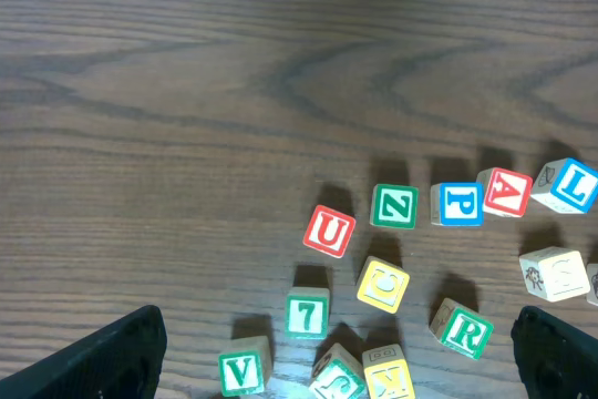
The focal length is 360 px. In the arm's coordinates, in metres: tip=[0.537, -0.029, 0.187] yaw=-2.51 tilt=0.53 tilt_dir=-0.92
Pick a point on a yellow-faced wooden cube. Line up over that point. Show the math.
Yellow-faced wooden cube: pixel (383, 280)
Where the gripper would land: (336, 260)
Error right in the image: about 0.034 m
Error up in the image: about -0.011 m
Image right, in the arm's axes = (cos(yaw), sin(yaw)) = (cos(-2.51), sin(-2.51)) = (-0.807, -0.590)
Image up, in the arm's axes = (-sin(yaw), cos(yaw)) = (0.590, -0.807)
Move = error right * image right + error up * image up = 0.034 * (-0.807, -0.590) + (-0.011) * (0.590, -0.807) = (-0.034, -0.011) m
Goal = tip + move = (0.537, -0.029) + (-0.034, -0.011) = (0.503, -0.040) m
Distance to move = sqrt((-0.034)^2 + (-0.011)^2) = 0.036 m
Lined up already (within 0.02 m)? 0.036 >= 0.02, so no
